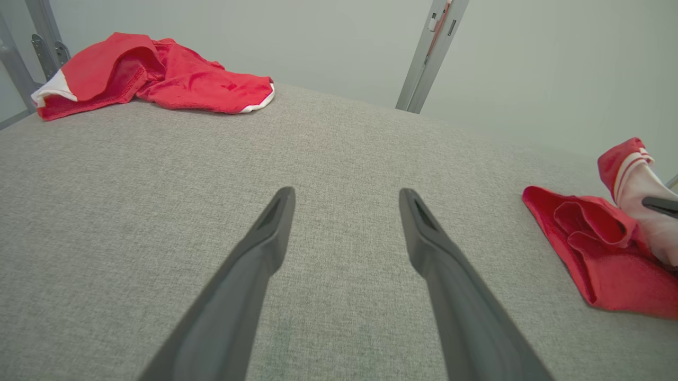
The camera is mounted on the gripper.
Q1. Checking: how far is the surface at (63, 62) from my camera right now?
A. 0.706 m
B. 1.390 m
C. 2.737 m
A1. A. 0.706 m

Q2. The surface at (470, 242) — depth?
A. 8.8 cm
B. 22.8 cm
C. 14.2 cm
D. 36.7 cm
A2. B. 22.8 cm

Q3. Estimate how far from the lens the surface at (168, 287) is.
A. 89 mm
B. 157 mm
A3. B. 157 mm

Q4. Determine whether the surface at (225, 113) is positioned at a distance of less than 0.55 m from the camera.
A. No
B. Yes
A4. B. Yes

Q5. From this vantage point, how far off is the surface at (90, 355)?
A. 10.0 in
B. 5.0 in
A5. B. 5.0 in

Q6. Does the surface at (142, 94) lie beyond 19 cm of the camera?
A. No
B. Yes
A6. B. Yes

